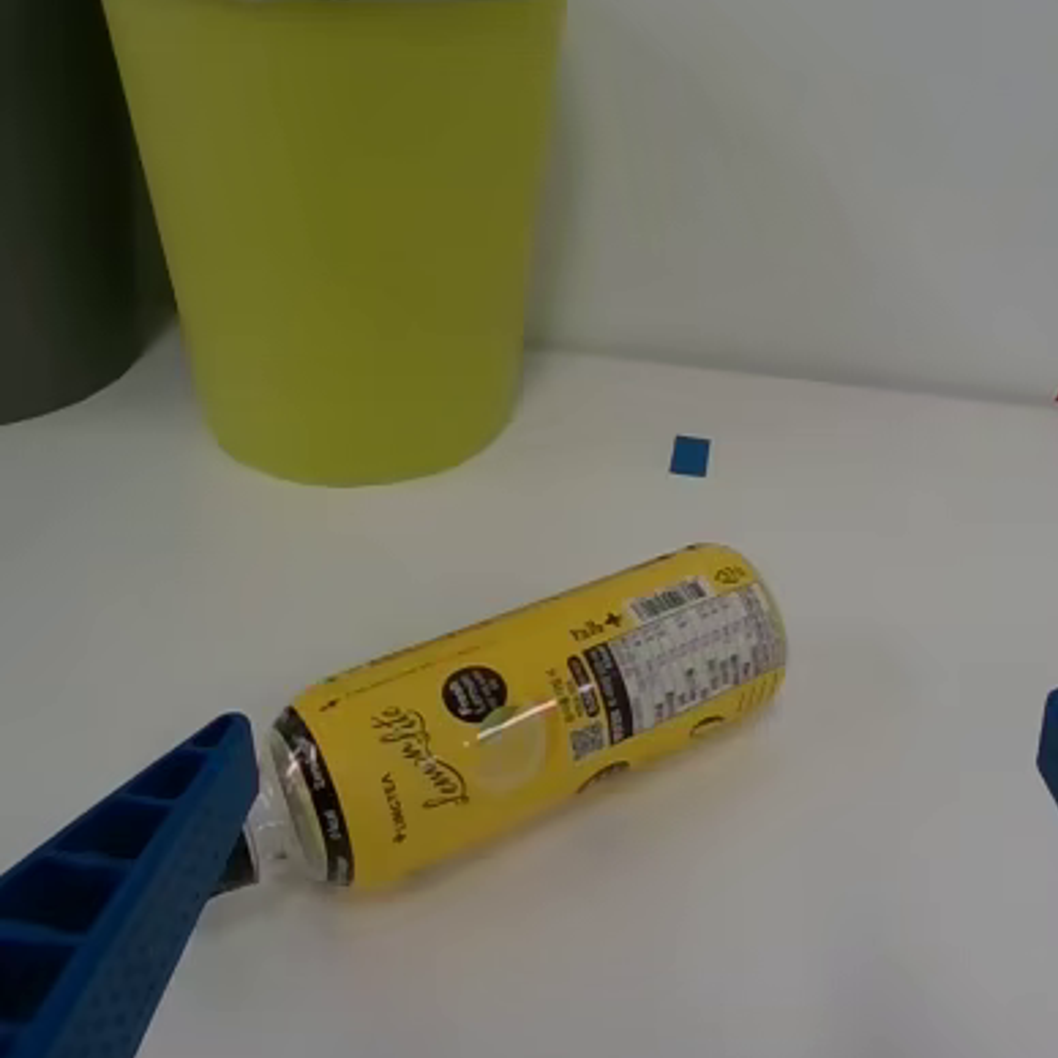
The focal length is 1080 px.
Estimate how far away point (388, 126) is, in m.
0.411
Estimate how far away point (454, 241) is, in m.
0.460
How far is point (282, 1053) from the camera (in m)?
0.281
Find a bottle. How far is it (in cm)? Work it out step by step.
Position in the image: (415, 759)
Opposite edges: (464, 631), (537, 814)
Span in pixels = sqrt((537 - 464)^2 + (814 - 631)^2) = 197 px
Real span: about 6.1 cm
Distance from the camera = focal length * real span / span in pixels = 1080 * 6.1 / 197 = 33.4 cm
